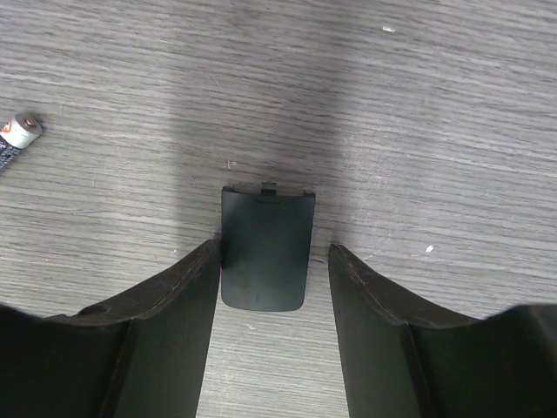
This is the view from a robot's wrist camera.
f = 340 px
Q1. Distance, the spot at pixel [391, 71] to the spot at pixel [434, 212]? I need it in cm. Round it. Answer in JSON.
A1. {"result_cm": 6}

Q2. Can you estimate how far the spot at pixel [144, 69] is from the spot at pixel [56, 55]? I need it in cm. Round it. Answer in JSON.
A2. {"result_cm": 3}

Q3. depth from camera for the spot at pixel [391, 71]
I need it in cm. Round it. Answer in JSON.
A3. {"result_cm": 12}

Q4. What depth would a depth sensor at the camera report for the spot at pixel [419, 206]? I need it in cm. Round it. Answer in JSON.
A4. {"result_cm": 14}

Q5. What is the distance between the camera and the spot at pixel [380, 71]? I need it in cm. Round it. Answer in JSON.
A5. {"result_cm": 12}

Q6. How far from the camera would you say the spot at pixel [144, 69] is? I need it in cm. Round it. Answer in JSON.
A6. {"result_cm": 12}

Q7. need distance the spot at pixel [419, 206] to the spot at pixel [380, 71]
I need it in cm. Round it. Answer in JSON.
A7. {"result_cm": 6}

Q8. How far away from the viewer does the spot at pixel [56, 55] sit? I need it in cm. Round it. Answer in JSON.
A8. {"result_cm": 12}

